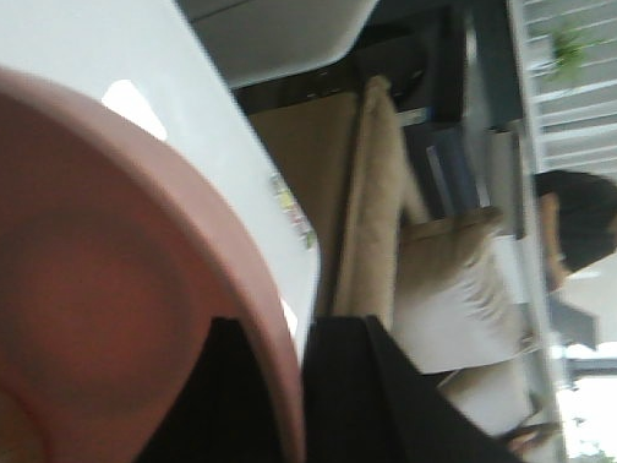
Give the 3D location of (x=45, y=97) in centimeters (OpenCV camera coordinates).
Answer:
(-4.1, -2.1, 9.2)

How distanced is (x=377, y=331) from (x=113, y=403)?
0.291 feet

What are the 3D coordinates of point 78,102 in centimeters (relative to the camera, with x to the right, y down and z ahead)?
(-3.8, -2.2, 9.9)

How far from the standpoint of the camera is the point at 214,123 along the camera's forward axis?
0.68 m

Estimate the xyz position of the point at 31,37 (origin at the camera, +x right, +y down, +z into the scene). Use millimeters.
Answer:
(-208, -146, 442)

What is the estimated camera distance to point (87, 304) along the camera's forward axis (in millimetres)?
159

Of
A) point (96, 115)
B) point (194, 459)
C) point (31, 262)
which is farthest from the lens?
point (31, 262)

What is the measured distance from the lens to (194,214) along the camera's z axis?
0.301 ft

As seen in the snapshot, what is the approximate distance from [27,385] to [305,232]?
0.72 meters

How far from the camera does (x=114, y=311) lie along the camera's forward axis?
0.521ft

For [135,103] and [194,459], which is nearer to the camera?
[194,459]

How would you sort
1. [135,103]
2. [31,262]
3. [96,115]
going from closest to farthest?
[96,115] → [31,262] → [135,103]

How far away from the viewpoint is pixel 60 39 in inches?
18.53

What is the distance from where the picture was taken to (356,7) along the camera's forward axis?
1025mm

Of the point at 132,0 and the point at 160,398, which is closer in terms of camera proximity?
the point at 160,398

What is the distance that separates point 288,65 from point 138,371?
3.223 feet

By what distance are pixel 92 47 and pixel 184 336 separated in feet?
1.39

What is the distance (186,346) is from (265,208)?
622 millimetres

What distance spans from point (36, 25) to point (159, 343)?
384mm

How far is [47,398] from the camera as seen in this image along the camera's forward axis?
0.539 feet

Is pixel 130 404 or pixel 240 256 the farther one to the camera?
pixel 130 404

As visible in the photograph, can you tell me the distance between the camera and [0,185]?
0.473ft

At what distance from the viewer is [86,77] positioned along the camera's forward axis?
1.616 ft
